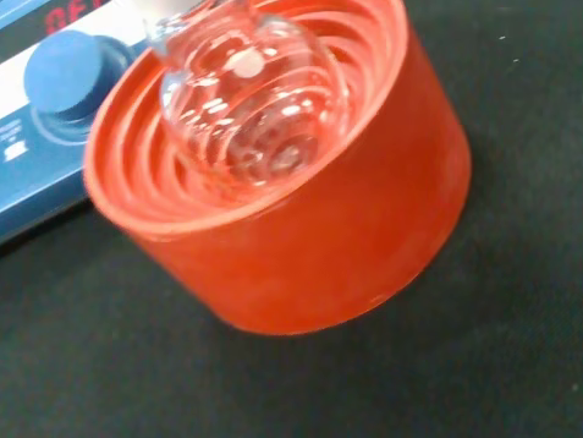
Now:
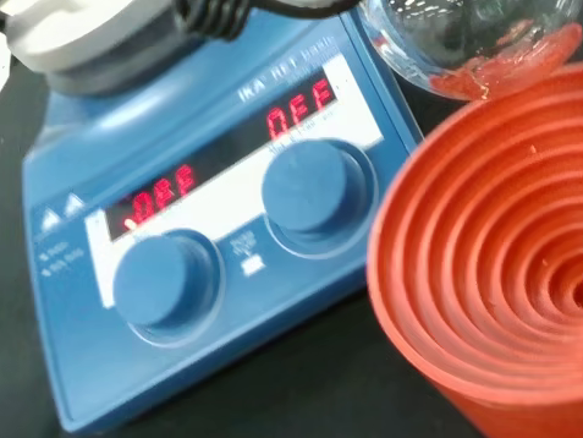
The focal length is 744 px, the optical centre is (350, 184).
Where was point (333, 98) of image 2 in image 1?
out of view
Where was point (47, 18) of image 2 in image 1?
out of view
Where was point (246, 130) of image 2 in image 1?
[26, 26]
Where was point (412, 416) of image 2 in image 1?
[147, 288]
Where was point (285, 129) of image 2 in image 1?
[62, 25]
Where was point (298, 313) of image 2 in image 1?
[57, 198]
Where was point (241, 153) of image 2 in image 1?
[18, 47]
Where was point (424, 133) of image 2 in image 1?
hidden
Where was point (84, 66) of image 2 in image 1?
out of view
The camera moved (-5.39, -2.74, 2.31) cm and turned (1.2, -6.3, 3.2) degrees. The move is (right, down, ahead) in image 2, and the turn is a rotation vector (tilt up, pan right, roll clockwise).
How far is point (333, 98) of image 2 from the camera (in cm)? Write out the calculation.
In image 1: out of view, so can't triangulate
Depth by eye ≈ 25.7 cm
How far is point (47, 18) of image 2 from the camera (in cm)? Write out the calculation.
In image 1: out of view, so can't triangulate
Depth by eye ≈ 31.9 cm
